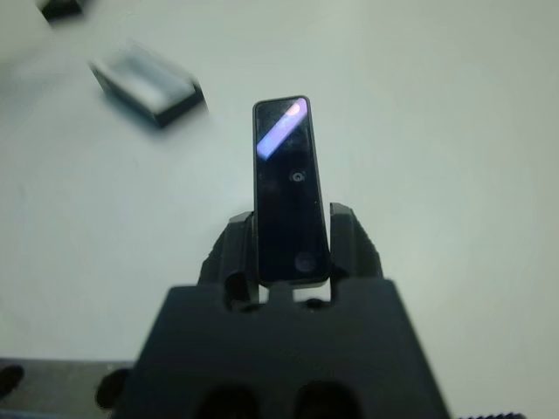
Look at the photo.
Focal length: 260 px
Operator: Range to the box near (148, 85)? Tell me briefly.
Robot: The box near (148, 85) lies at roughly 8.9 inches from the camera.
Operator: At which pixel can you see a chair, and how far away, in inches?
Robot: This photo doesn't show any chair.
